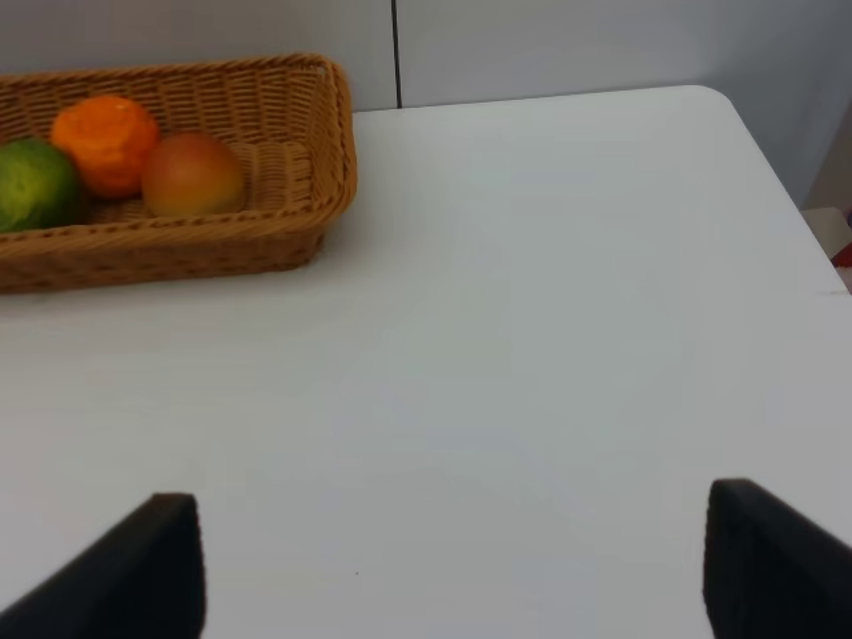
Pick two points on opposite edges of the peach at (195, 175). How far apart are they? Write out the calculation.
Actual size ≈ 6.6 cm
Opposite edges: (143, 175), (244, 175)
Apparent size = 244 − 143 = 101 px
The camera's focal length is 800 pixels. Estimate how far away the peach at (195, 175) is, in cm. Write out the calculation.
Depth = focal length × actual size / apparent size = 800 × 6.6 / 101 = 52.3 cm
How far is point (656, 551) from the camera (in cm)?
40.6
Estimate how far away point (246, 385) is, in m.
0.486
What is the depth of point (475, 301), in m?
0.529
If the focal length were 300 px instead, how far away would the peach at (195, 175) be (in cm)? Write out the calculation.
Depth = focal length × actual size / apparent size = 300 × 6.6 / 101 = 19.6 cm
